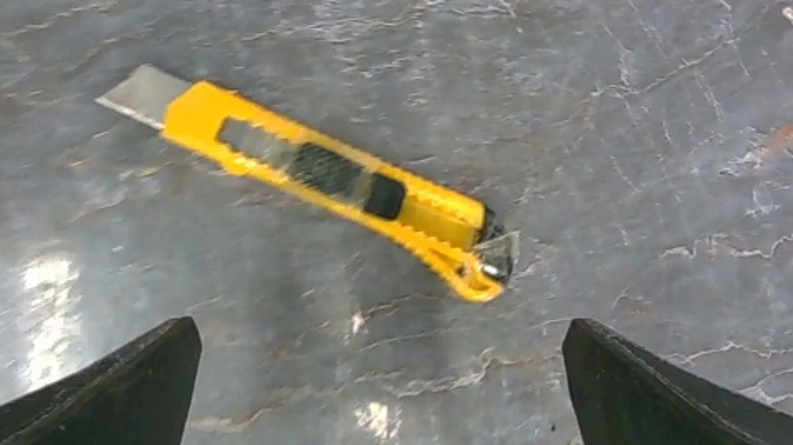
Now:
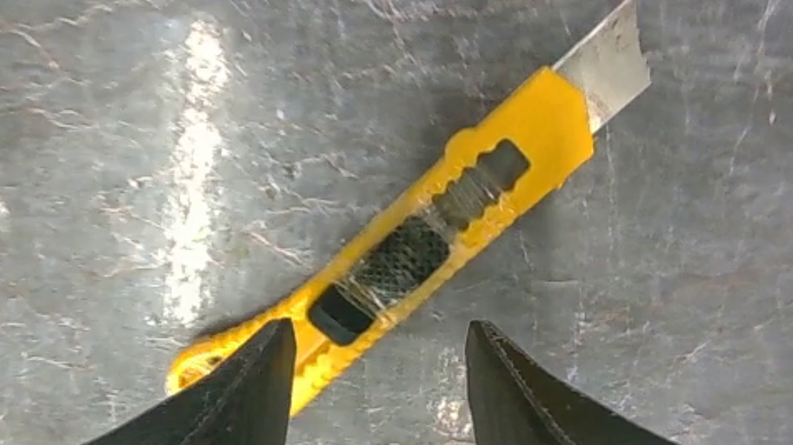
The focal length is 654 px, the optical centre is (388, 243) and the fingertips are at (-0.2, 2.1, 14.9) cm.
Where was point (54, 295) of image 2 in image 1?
[24, 248]
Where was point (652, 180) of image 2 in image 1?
[460, 79]
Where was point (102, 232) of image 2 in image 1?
[67, 183]
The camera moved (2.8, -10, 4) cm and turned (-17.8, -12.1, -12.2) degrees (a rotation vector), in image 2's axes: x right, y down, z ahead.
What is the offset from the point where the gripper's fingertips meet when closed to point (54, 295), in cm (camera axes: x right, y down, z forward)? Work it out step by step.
Same point in image 1: (24, 248)
Lens distortion: small
Without the rotation = (24, 248) rotated by (17.8, 12.1, 12.2) degrees = (200, -14)
Parallax in y = -14 - 295 = -309 px
Pixels from centre = -14 - 243 = -257 px
Depth = (focal length * move down - pixels from centre * move ahead) / parallax = (654 * (-10) - (-257) * 4) / (-309) = (-6540 - (-1028)) / (-309) = -5512 / (-309) = 17.8 cm
Right of the camera = (x - centre x) * depth / focal length = (54 - 388) * 17.8 / 654 = -9.1 cm
Down from the camera = (y - centre y) * depth / focal length = (295 - 243) * 17.8 / 654 = 1.4 cm
Offset = (right, down, depth) - fingertips = (-9.1, 1.4, 17.8) - (-0.2, 2.1, 14.9) = (-8.9, -0.7, 2.9) cm
Would the fingertips close on that exact spot? no
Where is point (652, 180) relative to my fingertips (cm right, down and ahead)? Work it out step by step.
Same point in image 1: (460, 79)
Lens distortion: small
Without the rotation = (460, 79) rotated by (17.8, 12.1, 12.2) degrees = (692, -140)
Parallax in y = -140 - 180 = -320 px
Pixels from centre = -140 - 243 = -383 px
Depth = (focal length * move down - pixels from centre * move ahead) / parallax = (654 * (-10) - (-383) * 4) / (-320) = (-6540 - (-1532)) / (-320) = -5008 / (-320) = 15.7 cm
Right of the camera = (x - centre x) * depth / focal length = (652 - 388) * 15.7 / 654 = 6.3 cm
Down from the camera = (y - centre y) * depth / focal length = (180 - 243) * 15.7 / 654 = -1.5 cm
Offset = (right, down, depth) - fingertips = (6.3, -1.5, 15.7) - (-0.2, 2.1, 14.9) = (6.5, -3.6, 0.8) cm
Would the fingertips close on that exact spot? no
